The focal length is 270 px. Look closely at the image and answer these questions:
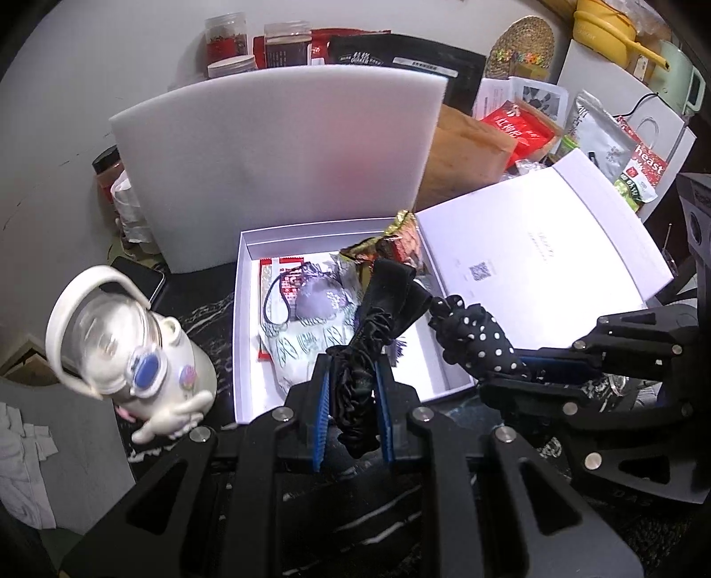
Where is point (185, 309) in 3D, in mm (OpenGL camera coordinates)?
(-253, -26, -361)

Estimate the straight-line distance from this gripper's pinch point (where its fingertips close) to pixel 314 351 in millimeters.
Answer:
167

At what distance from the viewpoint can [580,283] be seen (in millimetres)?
249

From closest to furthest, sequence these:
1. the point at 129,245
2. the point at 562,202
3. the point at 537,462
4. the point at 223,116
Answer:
the point at 537,462 < the point at 223,116 < the point at 562,202 < the point at 129,245

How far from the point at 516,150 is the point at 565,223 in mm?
165

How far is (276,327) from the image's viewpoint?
0.305 m

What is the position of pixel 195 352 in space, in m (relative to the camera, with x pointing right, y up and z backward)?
(-0.167, -0.064, -0.253)

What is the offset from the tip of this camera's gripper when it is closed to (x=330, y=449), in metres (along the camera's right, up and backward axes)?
(-0.027, -0.145, -0.148)

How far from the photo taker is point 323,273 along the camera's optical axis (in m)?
0.370

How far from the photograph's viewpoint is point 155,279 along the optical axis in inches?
14.82

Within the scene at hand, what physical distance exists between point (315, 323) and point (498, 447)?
0.848 feet

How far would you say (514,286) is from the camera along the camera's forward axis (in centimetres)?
28.5

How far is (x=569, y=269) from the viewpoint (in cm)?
26.1

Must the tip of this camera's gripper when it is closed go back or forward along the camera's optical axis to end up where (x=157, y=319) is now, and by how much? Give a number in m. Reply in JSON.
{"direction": "forward", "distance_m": 0.077}

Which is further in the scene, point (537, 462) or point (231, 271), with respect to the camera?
point (231, 271)

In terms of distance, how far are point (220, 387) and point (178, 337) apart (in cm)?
12.0

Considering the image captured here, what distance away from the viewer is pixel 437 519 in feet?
0.131

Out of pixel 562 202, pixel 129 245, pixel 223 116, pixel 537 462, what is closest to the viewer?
pixel 537 462

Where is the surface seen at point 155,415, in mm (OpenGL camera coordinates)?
(-176, -110, -181)

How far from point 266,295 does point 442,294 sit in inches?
8.95

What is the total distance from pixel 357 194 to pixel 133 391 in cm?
32.7

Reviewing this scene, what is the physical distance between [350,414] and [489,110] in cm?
60.3

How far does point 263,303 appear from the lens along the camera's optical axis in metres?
0.358

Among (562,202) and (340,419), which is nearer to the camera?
(340,419)

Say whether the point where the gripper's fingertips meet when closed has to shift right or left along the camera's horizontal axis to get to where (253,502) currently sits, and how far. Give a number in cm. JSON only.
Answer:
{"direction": "left", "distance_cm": 2.1}

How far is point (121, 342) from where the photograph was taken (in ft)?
0.498

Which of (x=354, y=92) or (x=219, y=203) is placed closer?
(x=354, y=92)
